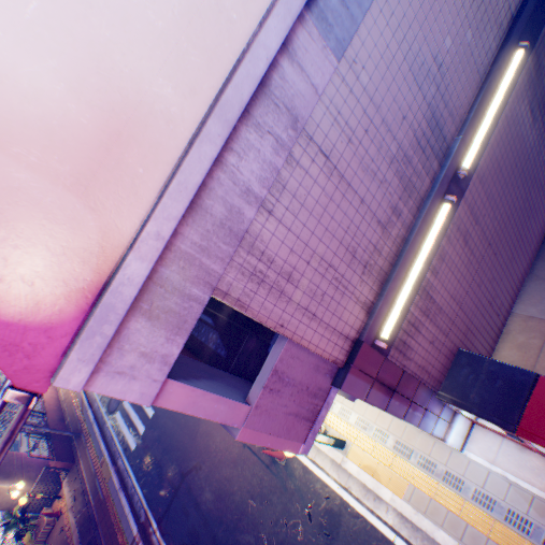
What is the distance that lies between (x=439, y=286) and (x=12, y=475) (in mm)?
21105

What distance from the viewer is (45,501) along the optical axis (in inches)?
654

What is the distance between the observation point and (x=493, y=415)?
483 centimetres

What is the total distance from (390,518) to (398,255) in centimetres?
602

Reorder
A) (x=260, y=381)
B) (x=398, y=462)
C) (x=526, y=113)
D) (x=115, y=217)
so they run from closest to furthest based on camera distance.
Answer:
1. (x=115, y=217)
2. (x=260, y=381)
3. (x=526, y=113)
4. (x=398, y=462)

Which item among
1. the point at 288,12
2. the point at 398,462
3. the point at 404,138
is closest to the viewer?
the point at 288,12

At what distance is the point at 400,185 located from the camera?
428 centimetres

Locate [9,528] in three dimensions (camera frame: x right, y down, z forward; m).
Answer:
(-11.80, 11.48, 14.59)

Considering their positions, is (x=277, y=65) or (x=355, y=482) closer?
(x=277, y=65)

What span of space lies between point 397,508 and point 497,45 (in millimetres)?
8242

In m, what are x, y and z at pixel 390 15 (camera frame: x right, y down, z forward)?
(1.21, -2.60, 3.71)

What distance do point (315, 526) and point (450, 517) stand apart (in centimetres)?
325

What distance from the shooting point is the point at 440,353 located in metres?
5.70

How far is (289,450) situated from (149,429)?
41.6 ft

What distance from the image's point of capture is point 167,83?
8.20ft

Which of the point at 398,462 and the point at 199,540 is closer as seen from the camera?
the point at 398,462

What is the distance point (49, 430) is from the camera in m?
17.0

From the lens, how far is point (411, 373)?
5.24m

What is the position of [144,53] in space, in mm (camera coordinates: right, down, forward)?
(-849, -1445, 2387)

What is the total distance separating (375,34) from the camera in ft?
11.9

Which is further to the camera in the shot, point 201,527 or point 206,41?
point 201,527

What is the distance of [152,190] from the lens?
2539 millimetres

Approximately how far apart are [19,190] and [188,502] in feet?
39.6
